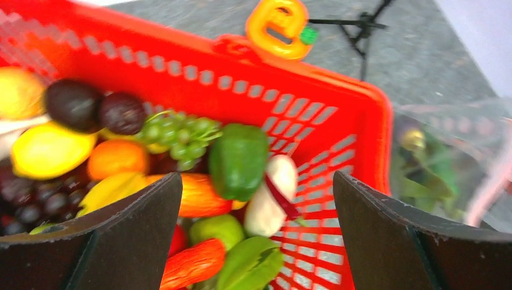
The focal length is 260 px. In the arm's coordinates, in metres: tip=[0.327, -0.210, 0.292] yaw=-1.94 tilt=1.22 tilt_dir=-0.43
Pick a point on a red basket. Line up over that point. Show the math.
Red basket: pixel (322, 113)
Spot straight below the gripper: (232, 210)
Gap right in the image ≈ 0.083 m
Gap up in the image ≈ 0.088 m
Image right, in the arm's axes = (cos(yaw), sin(yaw)) = (cos(-1.94), sin(-1.94)) = (-0.361, -0.933)
Image up, in the arm's axes = (-sin(yaw), cos(yaw)) = (0.933, -0.361)
Move = gap right × image right + gap up × image up = 0.083 × (-0.361, -0.933) + 0.088 × (0.933, -0.361) = (0.052, -0.109) m
Goal = tip + move = (0.327, -0.210) + (0.052, -0.109) = (0.379, -0.319) m
Distance to move = √(0.052² + (-0.109)²) = 0.121 m
Lined up already (within 0.02 m)? 0.121 ≥ 0.02, so no
